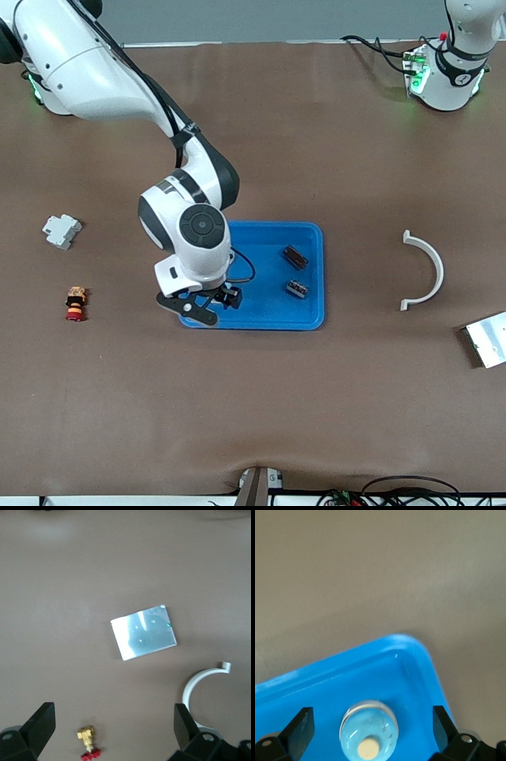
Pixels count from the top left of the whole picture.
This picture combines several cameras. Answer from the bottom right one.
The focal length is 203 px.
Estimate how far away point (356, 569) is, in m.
0.227
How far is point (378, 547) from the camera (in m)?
0.229
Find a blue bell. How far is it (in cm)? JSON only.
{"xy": [370, 725], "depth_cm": 19.7}
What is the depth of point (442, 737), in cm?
12.1
